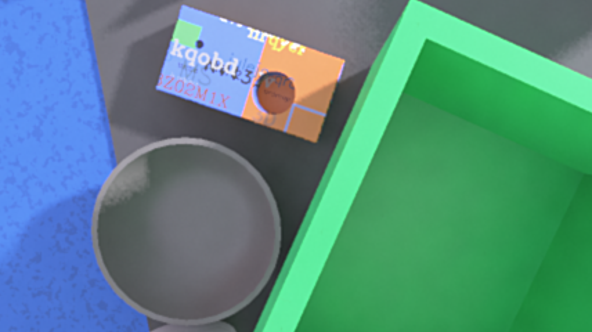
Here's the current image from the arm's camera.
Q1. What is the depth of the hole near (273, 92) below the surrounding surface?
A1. 17 mm

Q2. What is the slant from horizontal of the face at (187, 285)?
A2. 45 deg

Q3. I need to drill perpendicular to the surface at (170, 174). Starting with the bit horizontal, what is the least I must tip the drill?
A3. 54 deg

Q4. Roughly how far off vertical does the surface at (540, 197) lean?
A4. 90 deg

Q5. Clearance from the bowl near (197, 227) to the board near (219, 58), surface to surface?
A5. 19 mm

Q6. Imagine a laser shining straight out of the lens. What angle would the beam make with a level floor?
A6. 83 deg

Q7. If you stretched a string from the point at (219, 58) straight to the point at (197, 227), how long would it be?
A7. 98 mm

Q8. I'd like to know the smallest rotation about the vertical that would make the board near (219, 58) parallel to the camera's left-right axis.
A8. 18 deg

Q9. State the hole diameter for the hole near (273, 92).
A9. 23 mm

